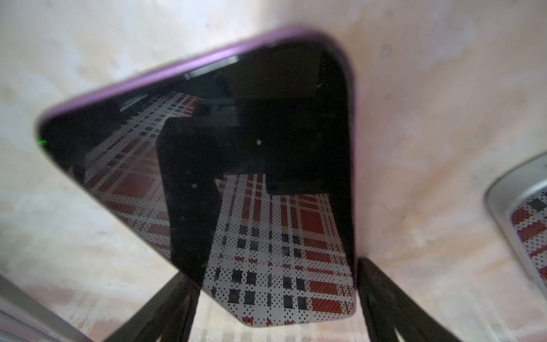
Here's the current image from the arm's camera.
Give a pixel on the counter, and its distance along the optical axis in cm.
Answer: (429,119), 5.4 cm
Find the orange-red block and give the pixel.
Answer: Orange-red block not visible
